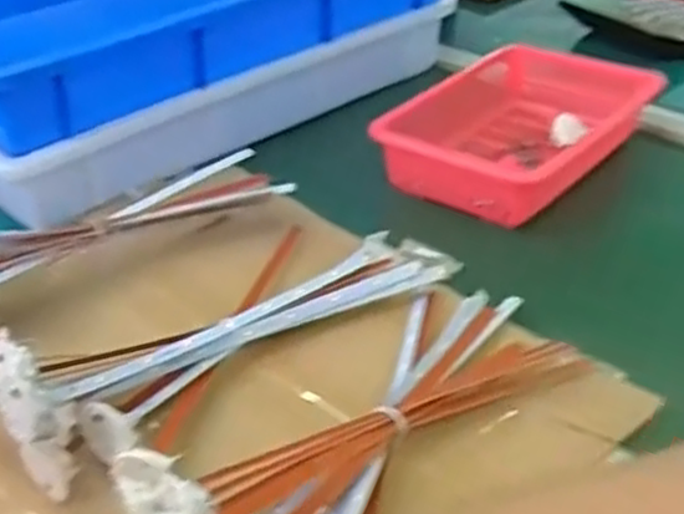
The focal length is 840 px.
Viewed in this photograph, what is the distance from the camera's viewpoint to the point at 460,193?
0.743m

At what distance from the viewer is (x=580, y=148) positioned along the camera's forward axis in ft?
2.440

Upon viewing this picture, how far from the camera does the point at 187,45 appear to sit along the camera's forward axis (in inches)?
28.72

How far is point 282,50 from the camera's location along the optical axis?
0.833m

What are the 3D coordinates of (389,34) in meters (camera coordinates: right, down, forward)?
(0.050, -0.240, 0.941)

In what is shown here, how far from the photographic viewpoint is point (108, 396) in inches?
19.19

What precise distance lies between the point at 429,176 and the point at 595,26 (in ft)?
1.389

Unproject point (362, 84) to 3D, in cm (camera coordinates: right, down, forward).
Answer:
(2.1, -18.8, 94.4)

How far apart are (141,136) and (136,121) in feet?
0.057

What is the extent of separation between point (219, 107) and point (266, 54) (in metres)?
0.070

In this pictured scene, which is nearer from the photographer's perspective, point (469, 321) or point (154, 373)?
point (154, 373)

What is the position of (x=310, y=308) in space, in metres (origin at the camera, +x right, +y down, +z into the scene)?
(-0.022, 0.036, 0.584)

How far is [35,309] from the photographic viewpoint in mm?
629

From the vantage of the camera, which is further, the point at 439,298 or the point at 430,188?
the point at 430,188

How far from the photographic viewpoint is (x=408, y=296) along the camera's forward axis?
61.5cm

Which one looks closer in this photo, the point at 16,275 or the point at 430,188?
the point at 16,275

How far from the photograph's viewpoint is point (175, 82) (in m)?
0.749

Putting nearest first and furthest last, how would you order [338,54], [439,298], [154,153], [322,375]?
[322,375], [439,298], [154,153], [338,54]

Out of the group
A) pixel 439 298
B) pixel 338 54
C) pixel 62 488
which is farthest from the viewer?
pixel 338 54

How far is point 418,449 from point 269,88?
0.472 m

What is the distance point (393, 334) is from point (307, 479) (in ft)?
0.608

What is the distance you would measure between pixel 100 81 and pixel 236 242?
0.565 feet

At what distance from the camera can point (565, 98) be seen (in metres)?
0.914
